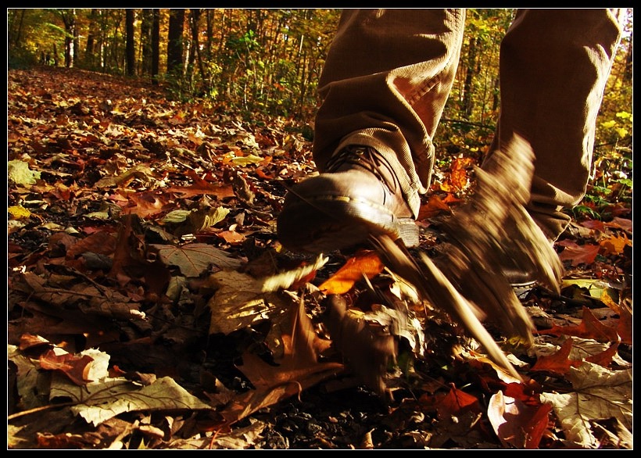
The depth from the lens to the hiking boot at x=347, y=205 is 79 cm.
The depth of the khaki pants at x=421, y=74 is 98 cm.
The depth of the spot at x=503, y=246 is 73 cm.
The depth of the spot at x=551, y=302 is 103 cm.
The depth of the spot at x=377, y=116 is 97 cm.
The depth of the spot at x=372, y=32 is 98 cm.
